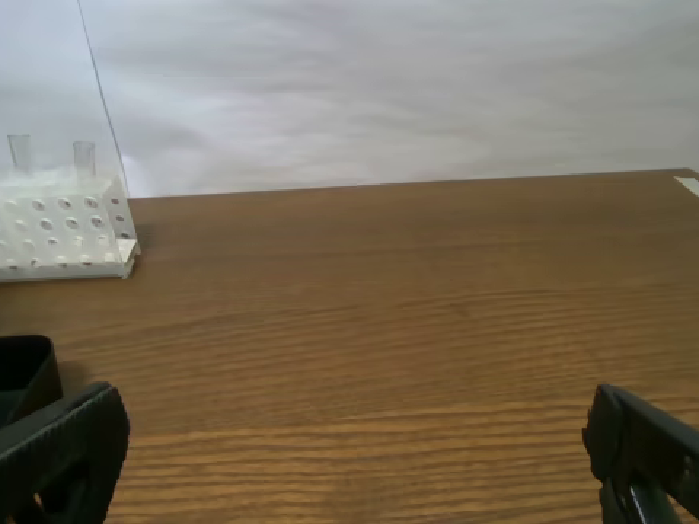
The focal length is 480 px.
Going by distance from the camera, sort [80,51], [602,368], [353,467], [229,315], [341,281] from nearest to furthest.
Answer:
[353,467] < [602,368] < [229,315] < [341,281] < [80,51]

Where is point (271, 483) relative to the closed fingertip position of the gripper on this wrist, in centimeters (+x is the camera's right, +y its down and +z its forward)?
(-4.7, 9.9, 17.7)

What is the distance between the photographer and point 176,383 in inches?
13.47

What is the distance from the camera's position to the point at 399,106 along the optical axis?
1.938 ft

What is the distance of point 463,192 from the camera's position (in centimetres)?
61.9

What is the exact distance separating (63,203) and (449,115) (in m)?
0.440

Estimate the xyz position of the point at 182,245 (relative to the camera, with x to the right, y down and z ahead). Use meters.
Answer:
(-0.179, -0.018, 0.515)

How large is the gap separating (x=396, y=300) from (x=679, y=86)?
1.646 feet

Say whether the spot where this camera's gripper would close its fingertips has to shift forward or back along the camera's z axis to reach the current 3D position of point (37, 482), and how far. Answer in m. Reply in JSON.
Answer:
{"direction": "back", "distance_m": 0.024}

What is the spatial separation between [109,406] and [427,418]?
0.251 meters

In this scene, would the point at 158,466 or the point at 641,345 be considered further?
the point at 641,345

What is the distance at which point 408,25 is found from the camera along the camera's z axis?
54.1 cm

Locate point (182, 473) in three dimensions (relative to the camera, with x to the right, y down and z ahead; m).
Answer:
(-0.098, 0.125, 0.280)

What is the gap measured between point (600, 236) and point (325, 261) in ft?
0.996

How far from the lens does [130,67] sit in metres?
0.538

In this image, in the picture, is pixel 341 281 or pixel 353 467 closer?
pixel 353 467

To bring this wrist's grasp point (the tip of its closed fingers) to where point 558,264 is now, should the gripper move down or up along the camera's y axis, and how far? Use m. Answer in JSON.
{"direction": "up", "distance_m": 0.028}

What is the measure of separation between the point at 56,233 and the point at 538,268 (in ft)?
1.491

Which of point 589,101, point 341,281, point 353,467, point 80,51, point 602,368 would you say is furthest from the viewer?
point 589,101

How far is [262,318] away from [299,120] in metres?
0.288

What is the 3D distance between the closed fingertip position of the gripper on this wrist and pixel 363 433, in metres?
0.220

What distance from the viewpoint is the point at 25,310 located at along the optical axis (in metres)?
0.417

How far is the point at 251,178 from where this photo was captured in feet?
2.035

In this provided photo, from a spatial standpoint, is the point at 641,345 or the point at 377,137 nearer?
the point at 641,345

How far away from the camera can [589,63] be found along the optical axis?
1.907ft

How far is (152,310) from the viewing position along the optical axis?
41.5 cm

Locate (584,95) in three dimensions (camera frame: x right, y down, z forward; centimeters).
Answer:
(30.1, -21.3, 60.2)
